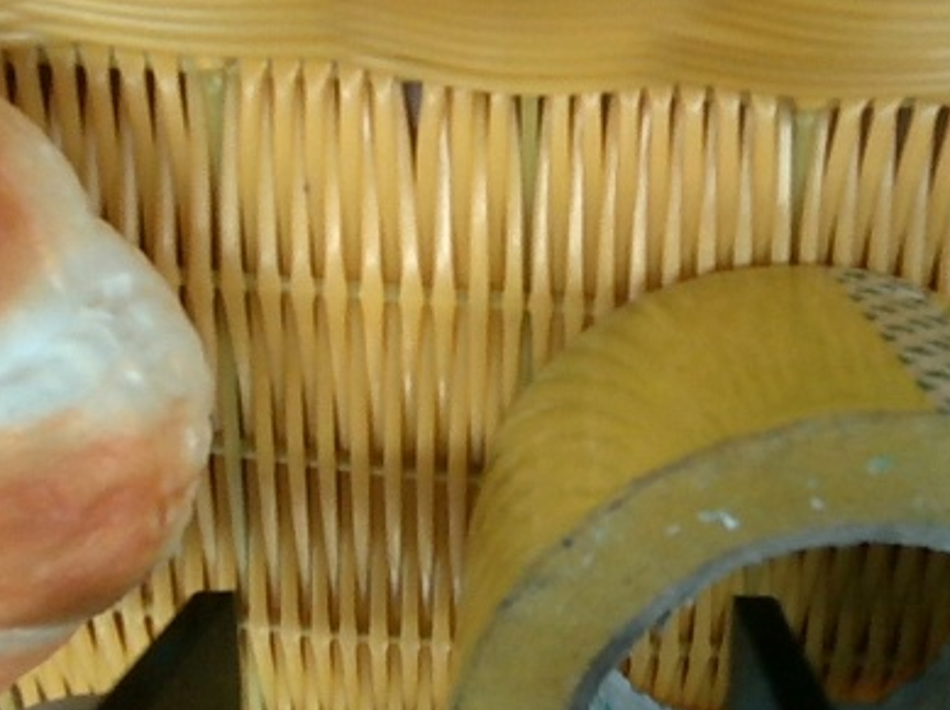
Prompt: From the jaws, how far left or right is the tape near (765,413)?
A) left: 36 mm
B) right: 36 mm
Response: B

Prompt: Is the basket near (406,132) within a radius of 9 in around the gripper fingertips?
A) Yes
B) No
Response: A

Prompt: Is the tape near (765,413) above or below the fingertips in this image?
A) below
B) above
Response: B

